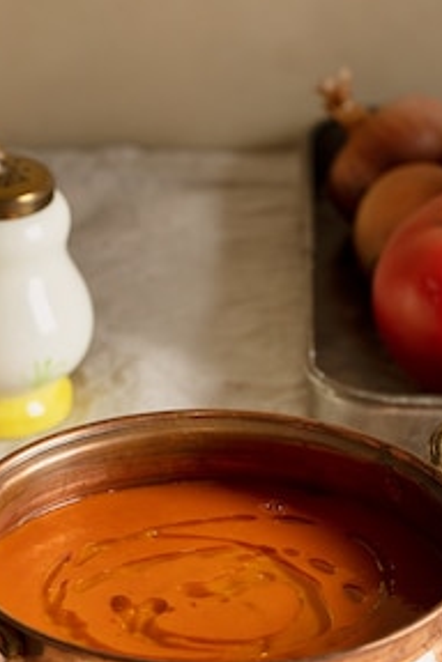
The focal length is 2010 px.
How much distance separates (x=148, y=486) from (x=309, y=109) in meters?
0.66

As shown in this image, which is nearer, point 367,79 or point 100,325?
point 100,325

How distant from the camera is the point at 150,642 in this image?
702mm

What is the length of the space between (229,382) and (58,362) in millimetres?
107

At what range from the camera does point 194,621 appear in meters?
0.71

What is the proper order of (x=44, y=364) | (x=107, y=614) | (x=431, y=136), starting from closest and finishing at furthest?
(x=107, y=614), (x=44, y=364), (x=431, y=136)

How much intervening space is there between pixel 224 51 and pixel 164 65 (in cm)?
4

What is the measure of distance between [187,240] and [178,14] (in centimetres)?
20

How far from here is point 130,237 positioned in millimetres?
1284

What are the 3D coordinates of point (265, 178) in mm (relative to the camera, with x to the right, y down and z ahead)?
(31, -105, 1385)

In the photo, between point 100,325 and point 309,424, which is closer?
point 309,424

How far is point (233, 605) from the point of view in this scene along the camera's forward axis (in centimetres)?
73

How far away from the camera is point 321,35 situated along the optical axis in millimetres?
1414

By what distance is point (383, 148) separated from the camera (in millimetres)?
1237

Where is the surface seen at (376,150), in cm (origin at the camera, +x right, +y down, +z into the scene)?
(10, -11, 124)

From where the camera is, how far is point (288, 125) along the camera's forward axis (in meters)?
1.44

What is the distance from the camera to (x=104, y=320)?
1180mm

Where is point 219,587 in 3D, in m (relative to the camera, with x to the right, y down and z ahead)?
(0.00, 0.09, 0.74)

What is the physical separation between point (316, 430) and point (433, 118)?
0.48 meters

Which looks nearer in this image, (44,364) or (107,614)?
(107,614)

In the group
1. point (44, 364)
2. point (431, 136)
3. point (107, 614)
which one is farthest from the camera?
point (431, 136)

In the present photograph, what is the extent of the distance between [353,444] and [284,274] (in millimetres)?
443

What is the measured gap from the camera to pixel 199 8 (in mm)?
1404
